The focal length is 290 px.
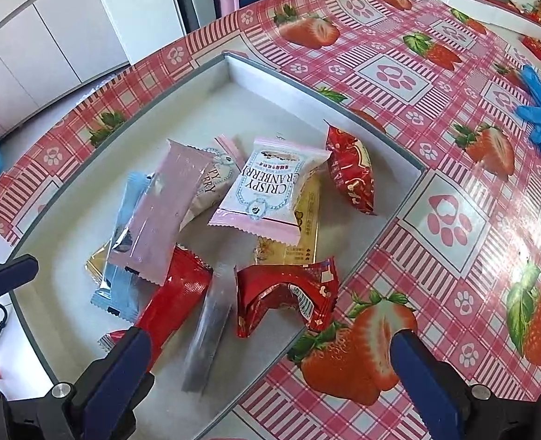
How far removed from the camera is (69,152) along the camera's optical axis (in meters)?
0.210

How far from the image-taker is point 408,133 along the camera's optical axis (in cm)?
23.3

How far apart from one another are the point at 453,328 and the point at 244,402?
0.154 metres

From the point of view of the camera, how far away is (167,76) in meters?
0.242

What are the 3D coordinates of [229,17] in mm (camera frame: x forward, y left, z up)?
(239, 41, 209)

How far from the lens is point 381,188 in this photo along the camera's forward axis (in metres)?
0.206

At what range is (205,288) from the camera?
0.562 feet

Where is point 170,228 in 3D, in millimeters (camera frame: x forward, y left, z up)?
(166, 61, -4)

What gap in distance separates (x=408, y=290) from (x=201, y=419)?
0.539 ft

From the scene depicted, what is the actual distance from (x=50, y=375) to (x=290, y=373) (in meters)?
0.166

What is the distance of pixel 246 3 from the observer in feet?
2.987

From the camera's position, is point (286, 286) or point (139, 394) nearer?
point (139, 394)

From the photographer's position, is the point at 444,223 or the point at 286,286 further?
the point at 444,223

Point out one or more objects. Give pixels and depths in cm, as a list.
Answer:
- strawberry tablecloth (476, 218): 19.7 cm

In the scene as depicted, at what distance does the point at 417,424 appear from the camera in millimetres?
139

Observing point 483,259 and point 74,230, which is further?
point 74,230

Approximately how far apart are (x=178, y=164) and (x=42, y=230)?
5.46 inches

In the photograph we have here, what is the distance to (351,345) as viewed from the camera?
0.167 m
